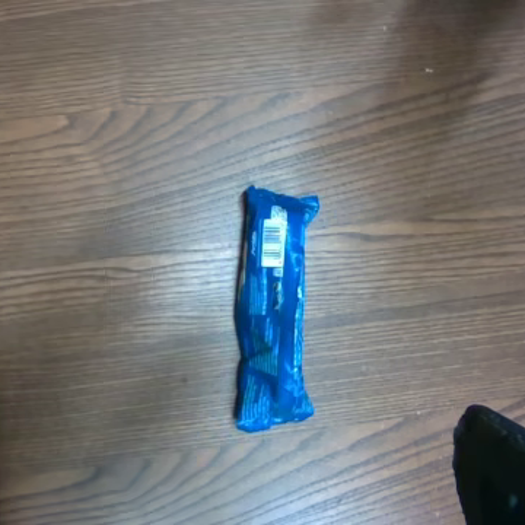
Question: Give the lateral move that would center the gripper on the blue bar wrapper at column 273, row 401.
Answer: Should be 2.3 inches to the right.

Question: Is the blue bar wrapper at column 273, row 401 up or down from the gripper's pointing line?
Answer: Move down.

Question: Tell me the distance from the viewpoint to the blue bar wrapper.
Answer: The blue bar wrapper sits about 14.4 inches away.

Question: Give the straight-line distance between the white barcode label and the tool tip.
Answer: About 11.3 inches.

